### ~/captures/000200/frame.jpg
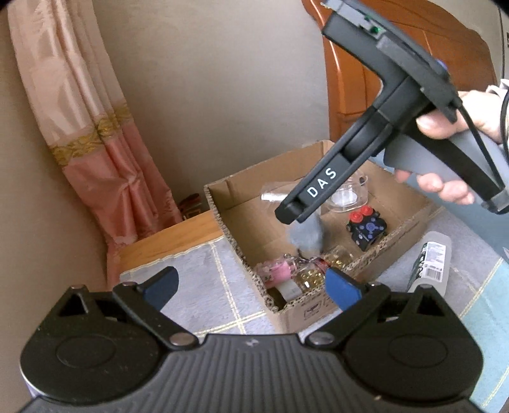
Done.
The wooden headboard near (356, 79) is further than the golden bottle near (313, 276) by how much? 44.6 cm.
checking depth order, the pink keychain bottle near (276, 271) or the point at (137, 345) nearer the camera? The point at (137, 345).
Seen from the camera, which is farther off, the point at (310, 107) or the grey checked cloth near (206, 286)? The point at (310, 107).
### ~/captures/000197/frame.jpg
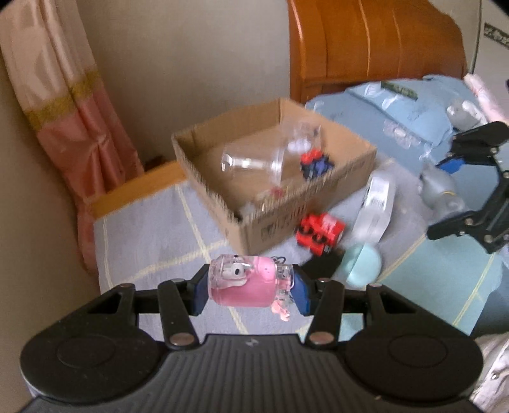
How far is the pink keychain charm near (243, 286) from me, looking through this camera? 12.7 cm.
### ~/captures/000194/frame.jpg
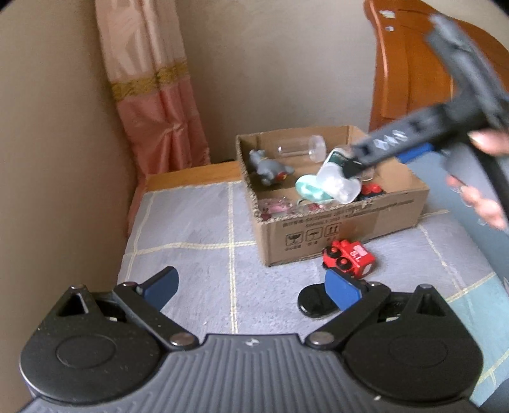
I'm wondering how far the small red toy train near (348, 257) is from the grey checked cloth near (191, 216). 23.8 cm.
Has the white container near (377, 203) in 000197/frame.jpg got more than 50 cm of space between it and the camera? Nope.
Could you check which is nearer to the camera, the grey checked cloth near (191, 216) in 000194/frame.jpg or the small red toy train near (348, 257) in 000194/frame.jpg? The small red toy train.
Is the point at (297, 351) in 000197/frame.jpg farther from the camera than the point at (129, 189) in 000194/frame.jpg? Nope.
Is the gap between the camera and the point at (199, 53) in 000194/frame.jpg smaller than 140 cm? Yep.
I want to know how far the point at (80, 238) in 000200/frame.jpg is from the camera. 50.2 cm.
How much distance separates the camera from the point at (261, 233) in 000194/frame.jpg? 25.0 cm.
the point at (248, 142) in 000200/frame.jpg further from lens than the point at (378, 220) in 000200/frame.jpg Yep.
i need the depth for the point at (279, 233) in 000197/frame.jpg 29.4 cm.
